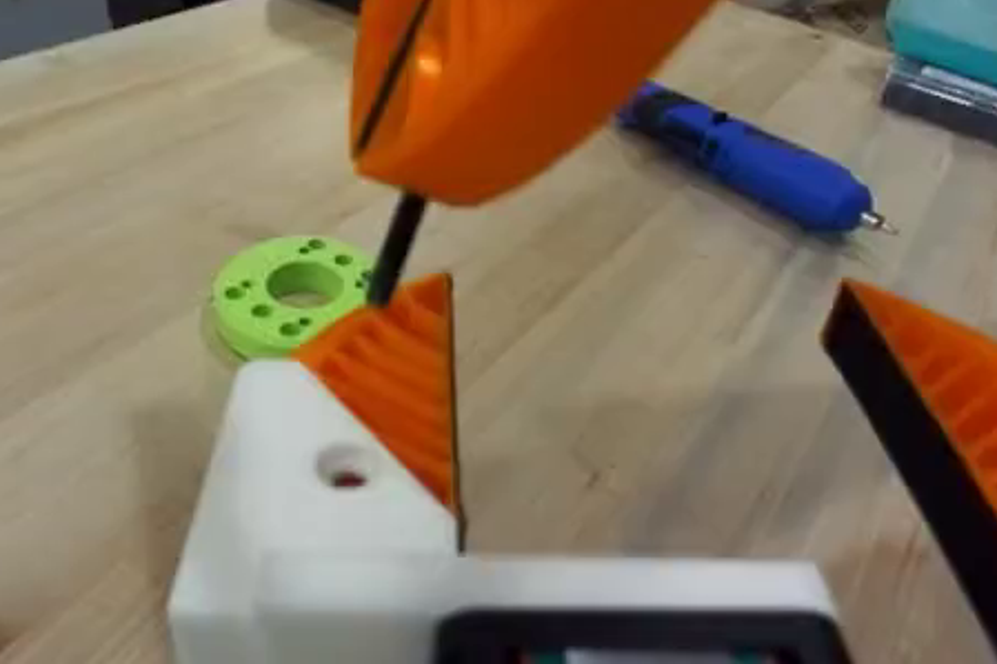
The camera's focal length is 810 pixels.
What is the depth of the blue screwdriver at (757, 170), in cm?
53.6
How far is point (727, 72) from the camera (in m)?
0.753
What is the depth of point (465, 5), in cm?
10.0
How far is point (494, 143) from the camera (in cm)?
9.9
